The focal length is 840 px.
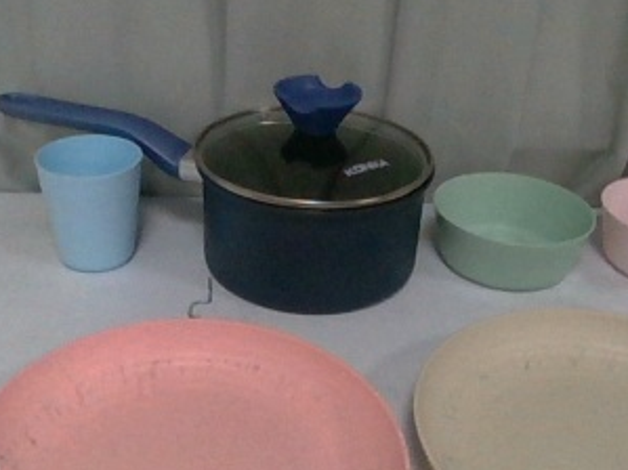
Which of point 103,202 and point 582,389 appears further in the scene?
point 103,202

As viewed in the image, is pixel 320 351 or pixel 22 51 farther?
pixel 22 51

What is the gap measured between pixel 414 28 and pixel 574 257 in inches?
8.04

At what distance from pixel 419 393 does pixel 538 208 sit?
276 mm

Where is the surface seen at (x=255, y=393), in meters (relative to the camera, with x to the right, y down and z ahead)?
(-0.035, 0.095, 0.497)

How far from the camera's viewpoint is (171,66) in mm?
641

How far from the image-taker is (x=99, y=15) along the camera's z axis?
0.613 metres

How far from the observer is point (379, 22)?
634 millimetres

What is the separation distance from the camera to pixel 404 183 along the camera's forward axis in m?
0.565

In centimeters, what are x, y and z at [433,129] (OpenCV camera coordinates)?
(9.5, -8.5, 68.9)

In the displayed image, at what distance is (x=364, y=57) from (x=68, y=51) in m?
0.225

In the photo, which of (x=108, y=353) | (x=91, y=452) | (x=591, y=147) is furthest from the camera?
(x=591, y=147)

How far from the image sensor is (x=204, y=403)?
19.29 inches

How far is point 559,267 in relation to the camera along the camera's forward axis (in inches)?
24.53

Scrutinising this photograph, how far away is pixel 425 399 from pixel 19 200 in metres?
0.416

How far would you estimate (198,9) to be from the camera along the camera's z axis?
24.39 inches

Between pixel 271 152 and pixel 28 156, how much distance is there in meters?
0.231

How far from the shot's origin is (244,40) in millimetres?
631

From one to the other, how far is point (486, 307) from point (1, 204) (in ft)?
1.342

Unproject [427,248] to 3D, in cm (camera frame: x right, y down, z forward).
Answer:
(8.9, 1.1, 67.9)

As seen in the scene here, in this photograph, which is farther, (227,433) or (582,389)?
(582,389)

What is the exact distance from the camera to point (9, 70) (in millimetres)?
640

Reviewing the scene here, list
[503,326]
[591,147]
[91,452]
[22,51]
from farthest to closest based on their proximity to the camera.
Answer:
1. [591,147]
2. [22,51]
3. [503,326]
4. [91,452]
